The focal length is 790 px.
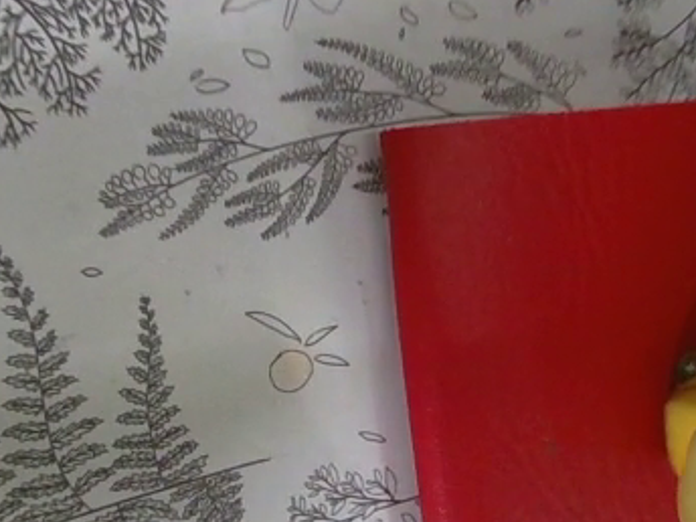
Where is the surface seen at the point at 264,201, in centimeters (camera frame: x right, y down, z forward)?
(-1.6, -1.1, 14.5)

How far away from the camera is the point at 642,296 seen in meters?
0.163

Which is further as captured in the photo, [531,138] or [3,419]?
[531,138]

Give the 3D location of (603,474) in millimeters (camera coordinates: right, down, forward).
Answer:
(49, 41, 161)

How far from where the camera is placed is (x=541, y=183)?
15.4 cm

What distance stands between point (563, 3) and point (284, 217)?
83 millimetres

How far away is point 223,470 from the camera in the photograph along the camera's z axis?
143mm

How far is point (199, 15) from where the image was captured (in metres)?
0.139

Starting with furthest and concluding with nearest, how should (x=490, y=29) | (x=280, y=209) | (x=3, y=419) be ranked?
(x=490, y=29)
(x=280, y=209)
(x=3, y=419)

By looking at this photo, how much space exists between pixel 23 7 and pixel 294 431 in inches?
3.52

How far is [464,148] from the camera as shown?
0.149m

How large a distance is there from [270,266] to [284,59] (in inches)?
1.53

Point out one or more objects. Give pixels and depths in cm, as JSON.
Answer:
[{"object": "fern-printed tablecloth", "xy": [25, 104], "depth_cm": 12.6}, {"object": "red card holder", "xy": [559, 369], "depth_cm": 15.7}]

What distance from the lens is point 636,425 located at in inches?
6.42

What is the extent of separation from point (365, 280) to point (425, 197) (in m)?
0.020

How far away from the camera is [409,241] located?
0.485ft

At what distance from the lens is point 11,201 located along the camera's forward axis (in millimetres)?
125

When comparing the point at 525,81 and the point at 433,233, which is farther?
the point at 525,81
